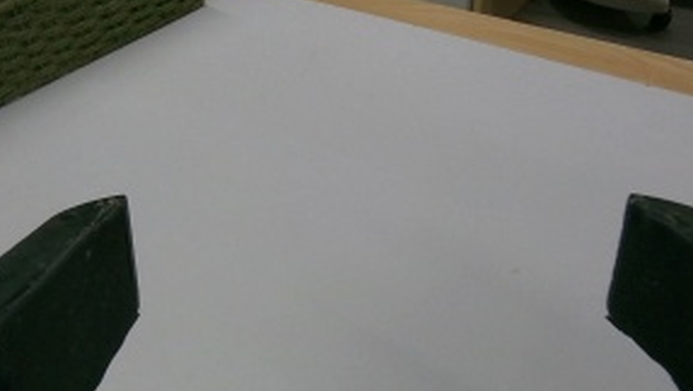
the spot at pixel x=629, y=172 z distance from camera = 32.7 cm
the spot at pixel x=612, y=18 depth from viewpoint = 174.8 cm
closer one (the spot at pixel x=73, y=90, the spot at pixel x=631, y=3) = the spot at pixel x=73, y=90
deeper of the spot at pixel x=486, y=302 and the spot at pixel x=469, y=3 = the spot at pixel x=469, y=3
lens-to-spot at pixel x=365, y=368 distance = 24.0 cm
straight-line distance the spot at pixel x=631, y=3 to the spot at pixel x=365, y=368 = 178.7 cm
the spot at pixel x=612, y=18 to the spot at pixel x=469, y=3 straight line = 56.8 cm
